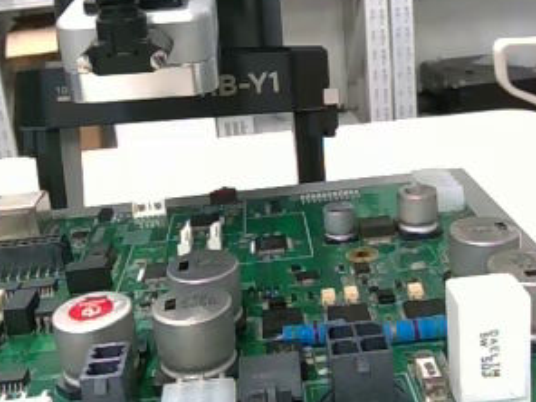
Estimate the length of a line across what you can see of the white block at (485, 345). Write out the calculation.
Physical size ≈ 1.6 cm
Edges: (448, 347), (529, 344)
Apparent size = √((529 - 448)² + (347 - 344)²) = 81 px
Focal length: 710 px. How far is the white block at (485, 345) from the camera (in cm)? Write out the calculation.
Depth = focal length × physical size / apparent size = 710 × 1.6 / 81 = 14.0 cm
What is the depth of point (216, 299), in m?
0.171
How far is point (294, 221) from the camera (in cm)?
25.8
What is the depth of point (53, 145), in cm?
30.9
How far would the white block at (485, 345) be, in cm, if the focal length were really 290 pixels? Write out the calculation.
Depth = focal length × physical size / apparent size = 290 × 1.6 / 81 = 5.7 cm
